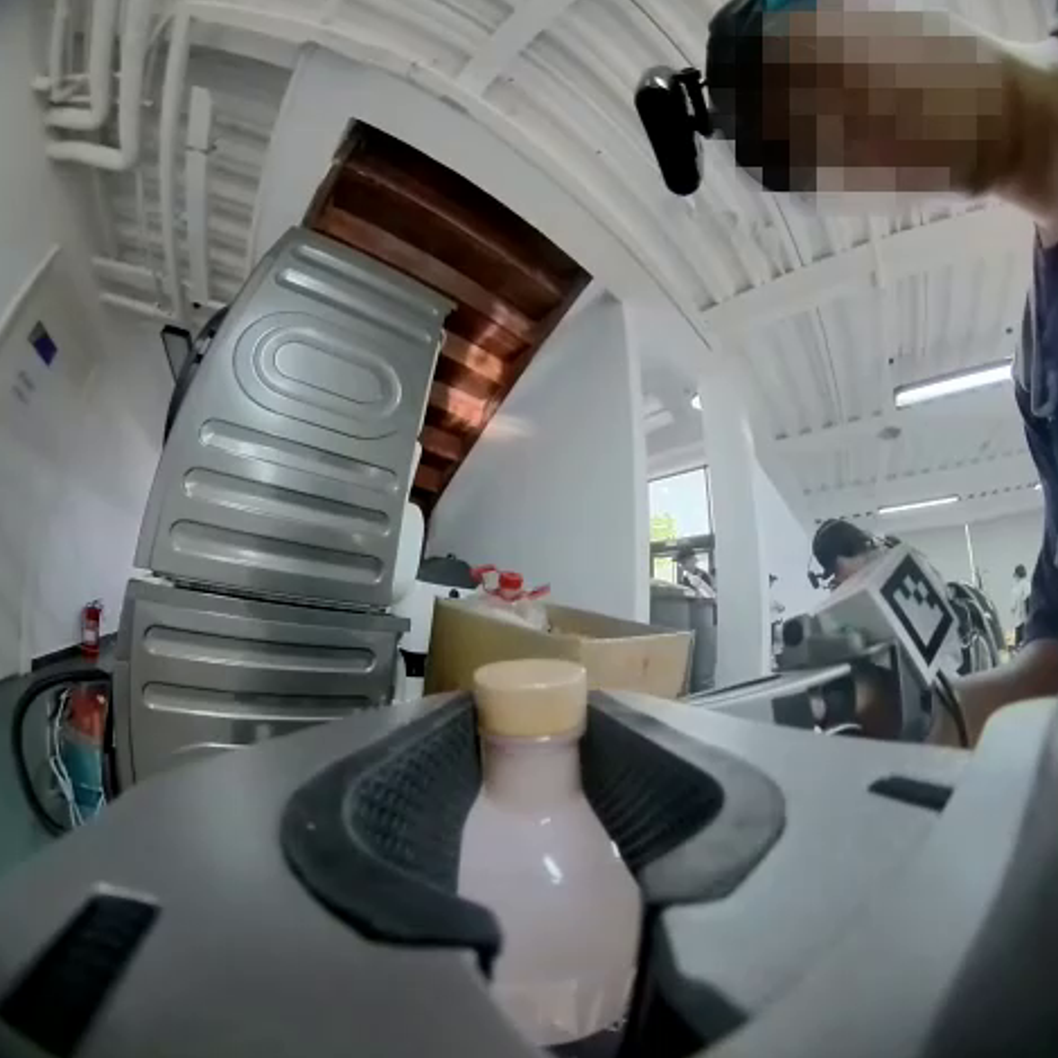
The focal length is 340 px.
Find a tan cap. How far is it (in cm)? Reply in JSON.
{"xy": [524, 700], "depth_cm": 9.4}
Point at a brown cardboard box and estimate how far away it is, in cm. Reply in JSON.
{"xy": [626, 655], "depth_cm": 66.9}
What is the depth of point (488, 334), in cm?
156.3
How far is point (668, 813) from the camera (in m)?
0.063
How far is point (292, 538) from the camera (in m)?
0.537
